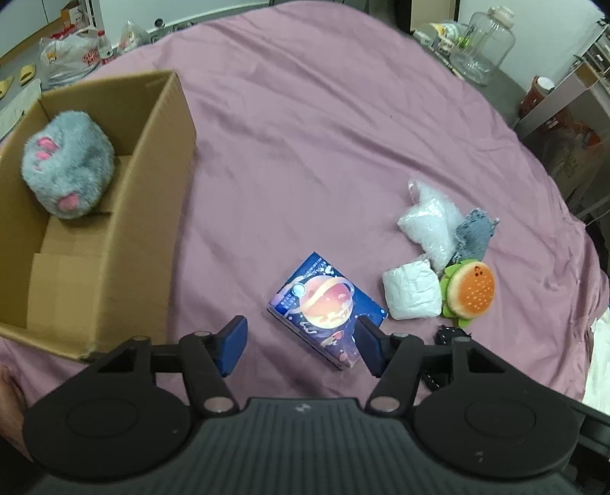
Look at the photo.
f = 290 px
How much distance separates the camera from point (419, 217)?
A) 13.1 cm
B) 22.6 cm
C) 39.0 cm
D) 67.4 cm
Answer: B)
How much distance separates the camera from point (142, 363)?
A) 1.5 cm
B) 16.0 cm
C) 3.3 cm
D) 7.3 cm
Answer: D)
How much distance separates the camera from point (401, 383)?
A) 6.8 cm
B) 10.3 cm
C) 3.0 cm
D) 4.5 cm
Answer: A)
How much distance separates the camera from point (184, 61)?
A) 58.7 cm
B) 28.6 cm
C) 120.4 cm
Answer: B)
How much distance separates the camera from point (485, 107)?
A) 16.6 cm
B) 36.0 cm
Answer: B)
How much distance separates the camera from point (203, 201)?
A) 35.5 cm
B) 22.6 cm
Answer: B)
